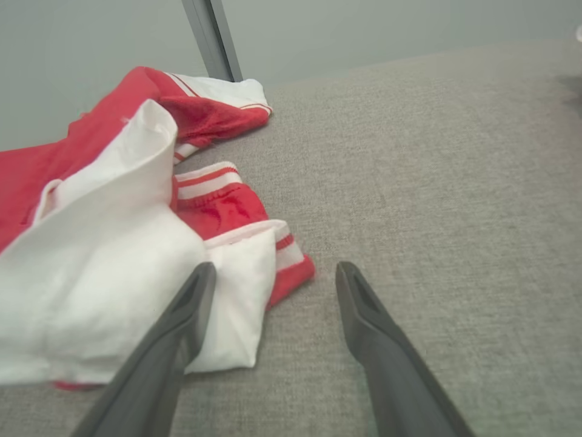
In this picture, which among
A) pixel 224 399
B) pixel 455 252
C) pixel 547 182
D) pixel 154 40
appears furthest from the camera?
pixel 154 40

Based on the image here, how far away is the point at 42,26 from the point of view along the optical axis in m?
0.536

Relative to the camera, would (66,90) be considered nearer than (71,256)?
No

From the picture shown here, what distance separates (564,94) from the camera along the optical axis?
0.189 metres

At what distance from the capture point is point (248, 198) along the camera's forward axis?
130 millimetres

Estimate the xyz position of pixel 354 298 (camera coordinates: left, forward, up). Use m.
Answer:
(-0.018, 0.087, -0.023)

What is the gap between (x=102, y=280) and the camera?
0.302 feet

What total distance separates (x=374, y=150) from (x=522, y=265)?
91 mm

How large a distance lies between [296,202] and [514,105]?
146 millimetres

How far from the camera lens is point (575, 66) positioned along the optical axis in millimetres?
215

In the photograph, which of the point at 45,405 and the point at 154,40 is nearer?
the point at 45,405

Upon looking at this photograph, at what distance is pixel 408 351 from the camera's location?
2.79 inches

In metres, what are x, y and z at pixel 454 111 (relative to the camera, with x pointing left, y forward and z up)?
(-0.098, 0.192, 0.064)

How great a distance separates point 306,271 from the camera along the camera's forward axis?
0.372ft

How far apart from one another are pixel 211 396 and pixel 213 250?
0.163 feet

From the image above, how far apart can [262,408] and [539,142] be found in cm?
17.9

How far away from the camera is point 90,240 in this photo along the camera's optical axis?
0.097 metres

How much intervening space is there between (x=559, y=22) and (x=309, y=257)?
0.704 metres

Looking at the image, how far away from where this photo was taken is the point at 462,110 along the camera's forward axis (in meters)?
0.192

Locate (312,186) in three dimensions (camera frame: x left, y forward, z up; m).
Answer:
(-0.010, 0.156, 0.017)

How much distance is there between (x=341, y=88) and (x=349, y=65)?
390 mm

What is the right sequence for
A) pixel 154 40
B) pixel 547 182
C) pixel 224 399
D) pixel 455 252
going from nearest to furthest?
pixel 224 399 → pixel 455 252 → pixel 547 182 → pixel 154 40
